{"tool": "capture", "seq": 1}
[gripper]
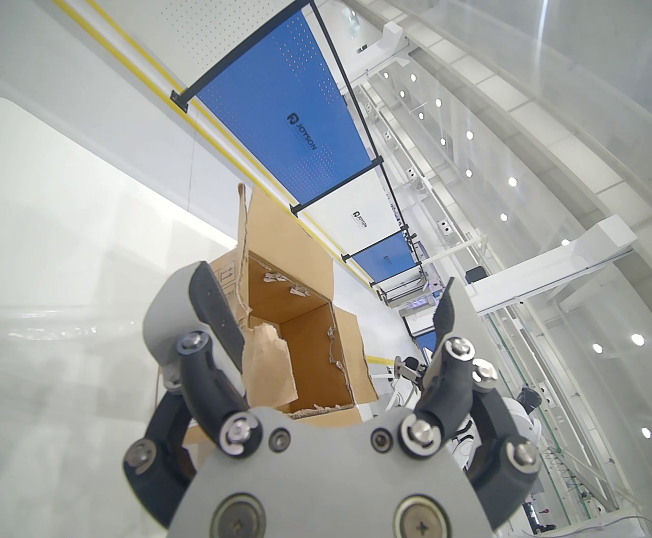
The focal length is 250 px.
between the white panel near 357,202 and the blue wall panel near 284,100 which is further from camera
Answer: The white panel
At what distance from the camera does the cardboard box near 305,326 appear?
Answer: 0.62 meters
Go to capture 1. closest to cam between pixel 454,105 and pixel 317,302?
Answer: Pixel 317,302
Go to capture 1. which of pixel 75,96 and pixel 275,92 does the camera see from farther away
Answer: Pixel 275,92
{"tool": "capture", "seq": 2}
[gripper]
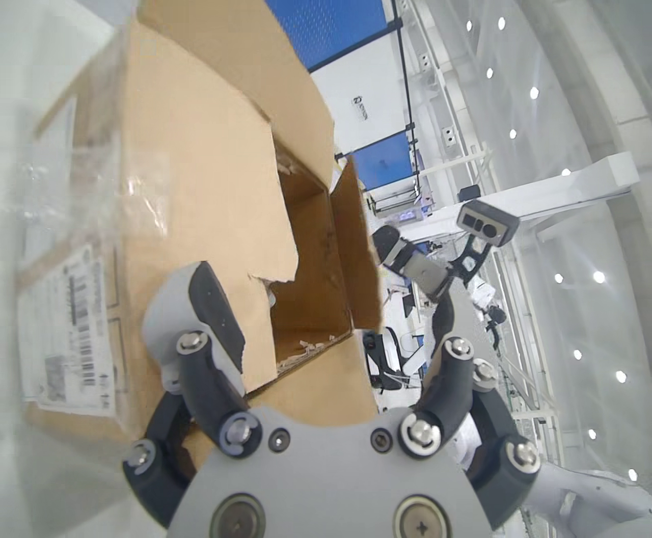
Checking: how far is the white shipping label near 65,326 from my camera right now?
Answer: 0.12 meters
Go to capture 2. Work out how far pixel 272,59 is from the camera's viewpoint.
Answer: 0.24 meters
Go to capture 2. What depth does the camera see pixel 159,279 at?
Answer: 0.12 meters
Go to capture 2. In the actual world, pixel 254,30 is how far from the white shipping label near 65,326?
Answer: 0.28 meters
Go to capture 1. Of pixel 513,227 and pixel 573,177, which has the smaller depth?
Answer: Pixel 573,177
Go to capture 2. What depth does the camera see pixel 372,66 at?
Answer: 2.20 meters
